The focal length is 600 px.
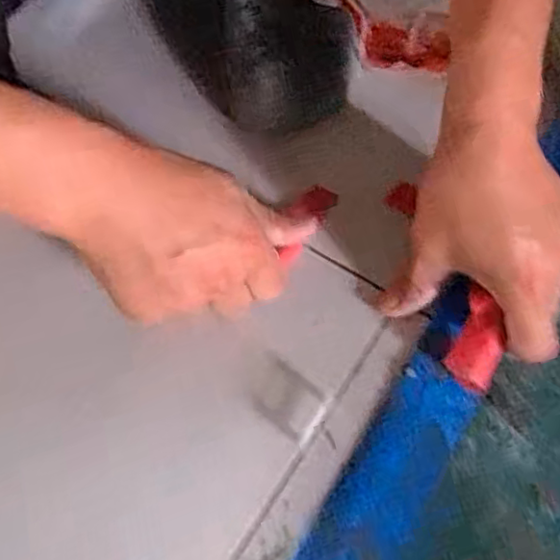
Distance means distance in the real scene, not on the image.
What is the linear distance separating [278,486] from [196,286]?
0.370ft

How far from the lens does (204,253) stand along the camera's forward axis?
0.33 m

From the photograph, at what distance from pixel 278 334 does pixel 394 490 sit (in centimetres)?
10.6

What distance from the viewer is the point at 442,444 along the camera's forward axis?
1.104ft

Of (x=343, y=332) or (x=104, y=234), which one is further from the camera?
(x=343, y=332)

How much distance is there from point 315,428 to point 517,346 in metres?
0.12

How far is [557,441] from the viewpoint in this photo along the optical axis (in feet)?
1.07

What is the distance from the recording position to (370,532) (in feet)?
1.08

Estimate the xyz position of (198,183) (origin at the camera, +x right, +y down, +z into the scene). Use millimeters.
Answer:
(-42, -53, 330)

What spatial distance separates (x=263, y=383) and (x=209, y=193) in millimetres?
116

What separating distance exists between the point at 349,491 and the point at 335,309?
9.9 cm

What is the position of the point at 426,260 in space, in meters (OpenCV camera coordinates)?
(0.083, -0.012, 0.334)

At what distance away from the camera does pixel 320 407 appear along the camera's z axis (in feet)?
1.16

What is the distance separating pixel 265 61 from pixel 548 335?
27.1 centimetres

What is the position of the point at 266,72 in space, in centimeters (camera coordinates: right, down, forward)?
(-1.0, -15.3, 43.0)

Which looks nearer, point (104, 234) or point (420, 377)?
point (104, 234)

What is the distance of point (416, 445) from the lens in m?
0.34

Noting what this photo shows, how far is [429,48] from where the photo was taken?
450 mm

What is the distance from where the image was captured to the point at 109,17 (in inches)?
22.34

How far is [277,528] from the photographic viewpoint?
0.34 metres
